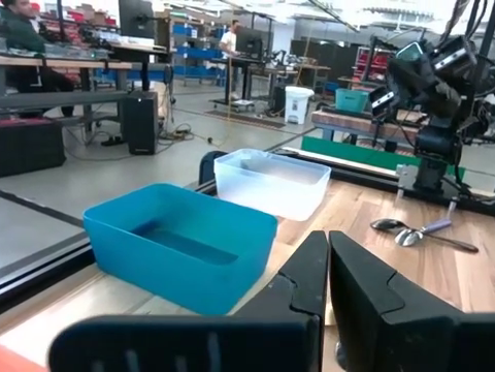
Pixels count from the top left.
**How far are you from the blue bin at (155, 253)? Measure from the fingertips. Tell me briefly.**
The blue bin at (155, 253) is located 263 millimetres from the end effector's fingertips.

